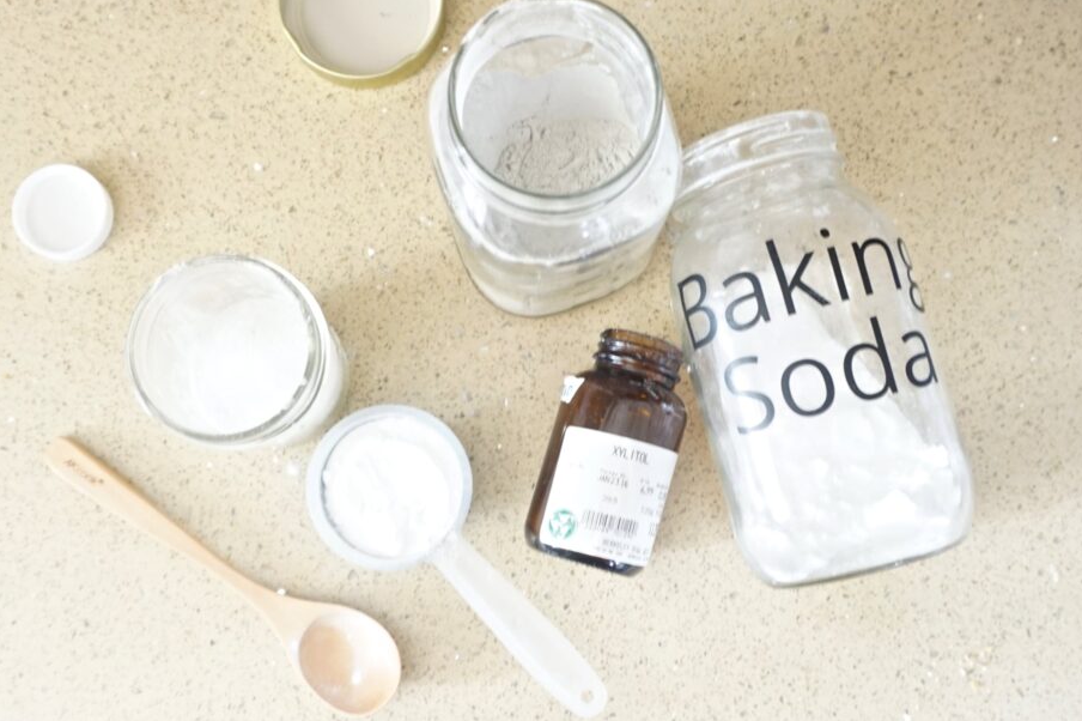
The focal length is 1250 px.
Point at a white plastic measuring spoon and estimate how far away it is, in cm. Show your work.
Location: (461, 562)
Opposite edges: (335, 424), (597, 714)
Apparent size = sqrt((597 - 335)^2 + (714 - 424)^2) = 391 px
Physical size: about 14.7 cm
Depth = focal length * physical size / apparent size = 1250 * 14.7 / 391 = 47.0 cm
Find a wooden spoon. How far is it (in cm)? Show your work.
Location: (298, 624)
Opposite edges: (49, 448), (394, 692)
Apparent size = sqrt((394 - 49)^2 + (692 - 448)^2) = 423 px
Physical size: about 16.3 cm
Depth = focal length * physical size / apparent size = 1250 * 16.3 / 423 = 48.2 cm
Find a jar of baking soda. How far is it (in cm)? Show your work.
Location: (813, 358)
Opposite edges: (746, 122), (875, 568)
Apparent size = sqrt((875 - 746)^2 + (568 - 122)^2) = 464 px
Physical size: about 16.4 cm
Depth = focal length * physical size / apparent size = 1250 * 16.4 / 464 = 44.2 cm
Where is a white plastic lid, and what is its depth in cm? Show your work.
Location: (62, 212)
Opposite edges: (12, 199), (110, 226)
Apparent size = sqrt((110 - 12)^2 + (226 - 199)^2) = 102 px
Physical size: about 4.0 cm
Depth = focal length * physical size / apparent size = 1250 * 4.0 / 102 = 49.0 cm
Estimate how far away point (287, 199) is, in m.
0.49
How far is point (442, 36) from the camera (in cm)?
49.2
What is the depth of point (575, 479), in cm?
43.9
